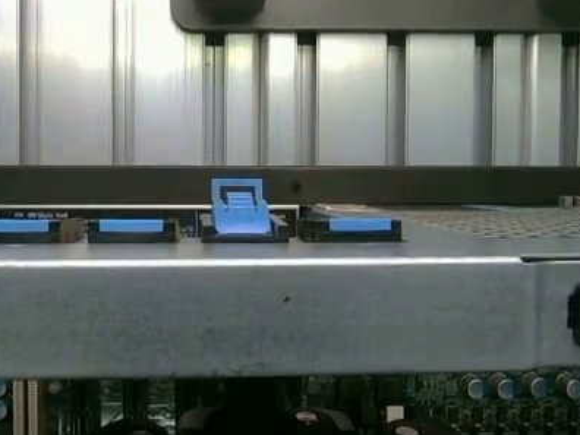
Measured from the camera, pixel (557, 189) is 0.25 metres away.
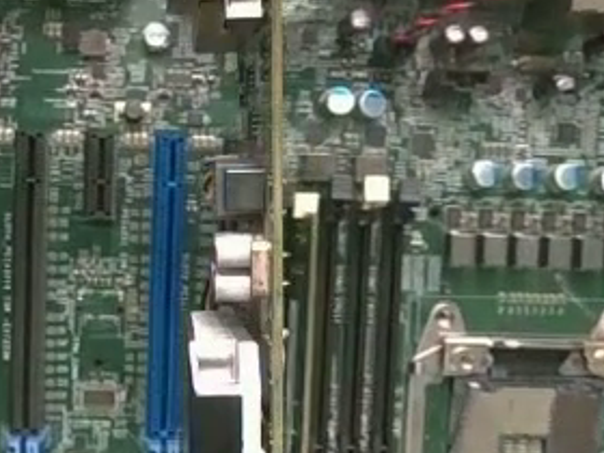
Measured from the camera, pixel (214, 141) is 0.26 metres away.
